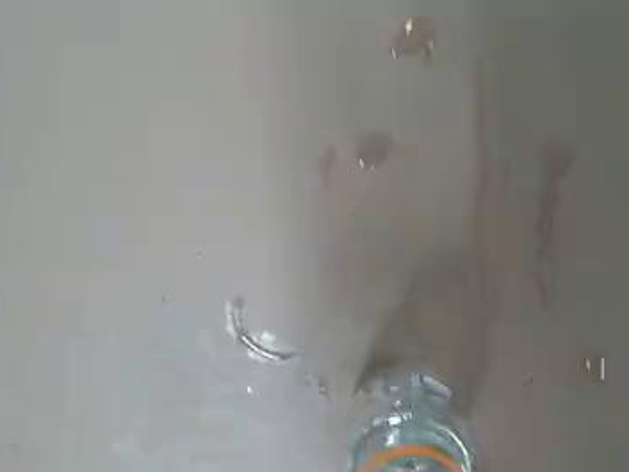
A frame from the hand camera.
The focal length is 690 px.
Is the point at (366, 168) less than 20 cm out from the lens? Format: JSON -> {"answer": false}
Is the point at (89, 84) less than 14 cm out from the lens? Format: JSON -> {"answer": false}
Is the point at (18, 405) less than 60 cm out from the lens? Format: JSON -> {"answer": true}
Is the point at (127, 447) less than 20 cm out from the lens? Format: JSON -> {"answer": false}
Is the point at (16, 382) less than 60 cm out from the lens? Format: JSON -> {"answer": true}
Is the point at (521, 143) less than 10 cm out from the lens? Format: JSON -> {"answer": false}
